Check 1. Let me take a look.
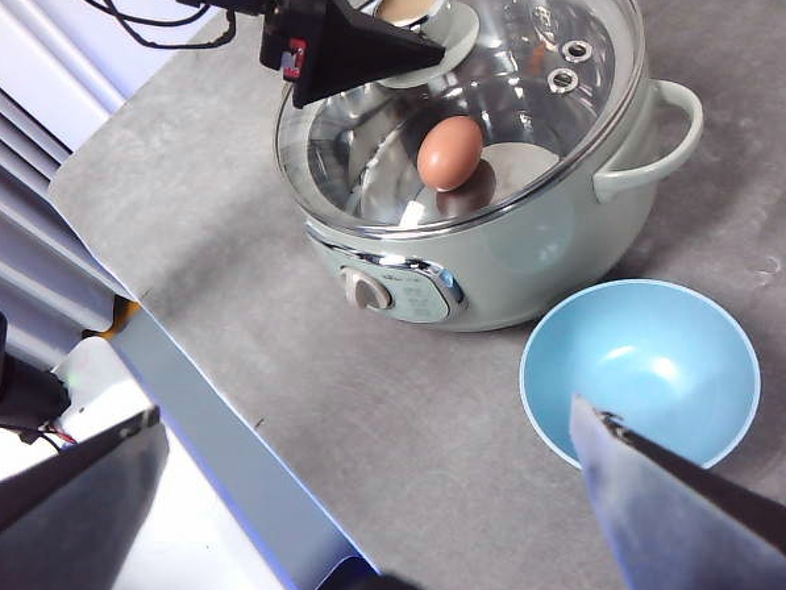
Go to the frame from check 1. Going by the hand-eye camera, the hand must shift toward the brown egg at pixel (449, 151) up.
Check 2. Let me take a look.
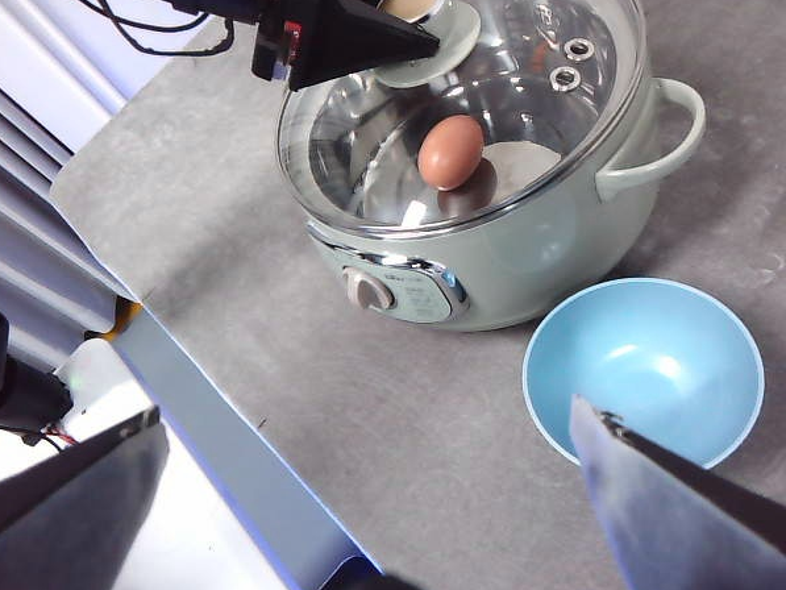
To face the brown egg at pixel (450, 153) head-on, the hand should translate 54 mm right and 22 mm up.
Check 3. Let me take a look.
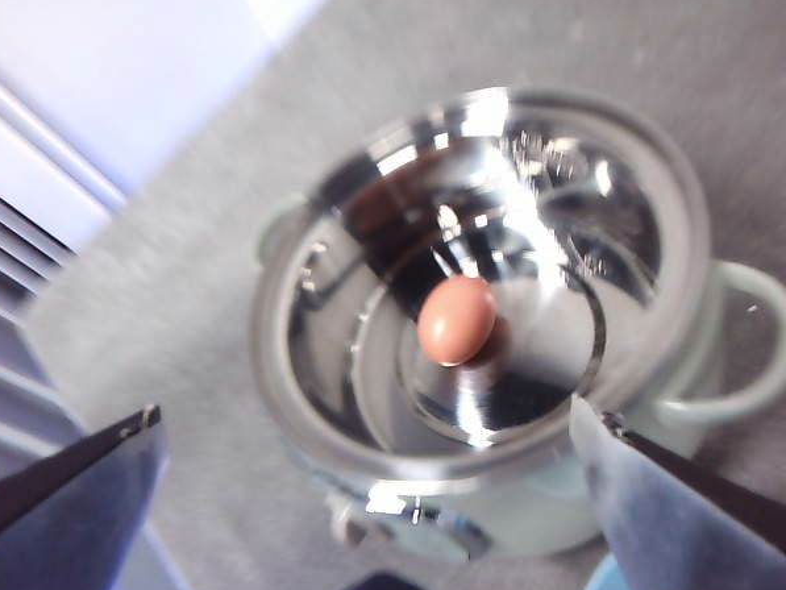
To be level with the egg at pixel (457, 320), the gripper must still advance 198 mm.
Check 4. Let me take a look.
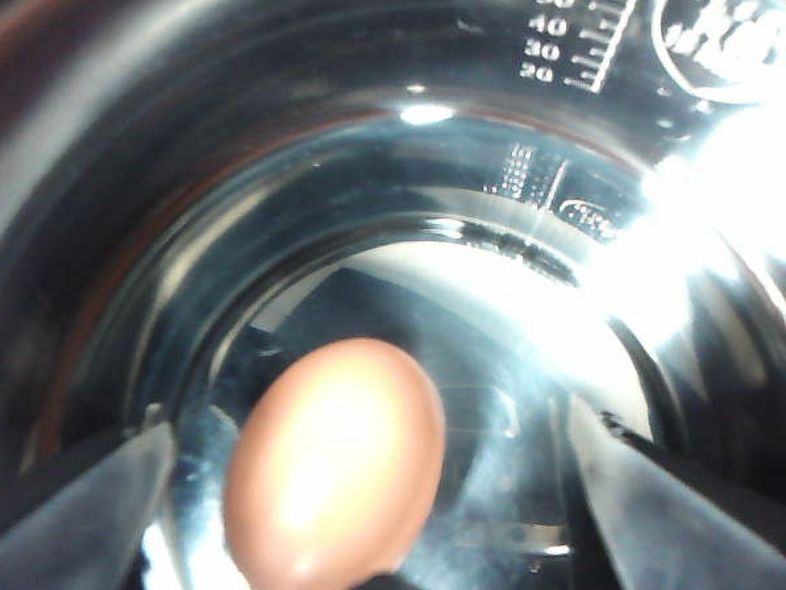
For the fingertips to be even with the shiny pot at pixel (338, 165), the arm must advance 30 mm.
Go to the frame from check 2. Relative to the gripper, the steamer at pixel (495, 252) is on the right.
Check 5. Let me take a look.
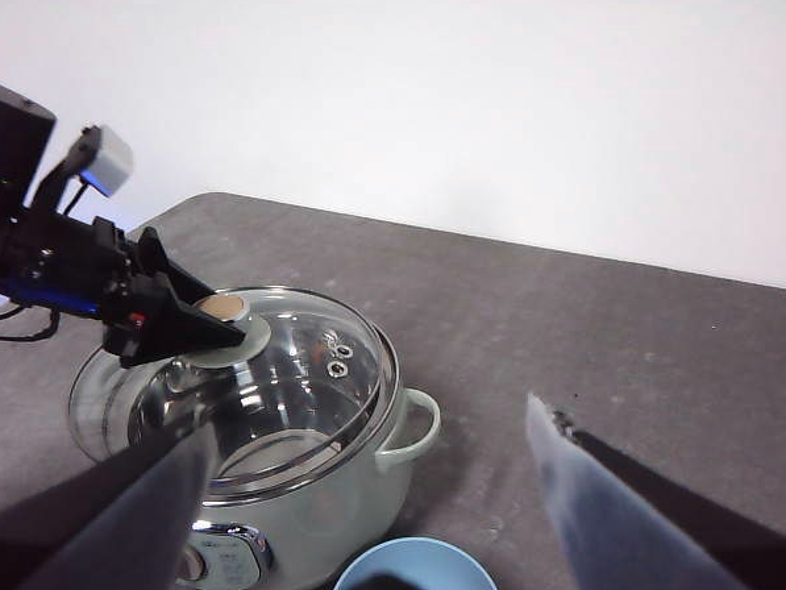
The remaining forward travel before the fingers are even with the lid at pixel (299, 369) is 379 mm.
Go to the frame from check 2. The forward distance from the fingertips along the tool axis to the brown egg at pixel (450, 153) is 315 mm.
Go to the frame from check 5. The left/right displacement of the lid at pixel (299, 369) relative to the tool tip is 70 mm left.
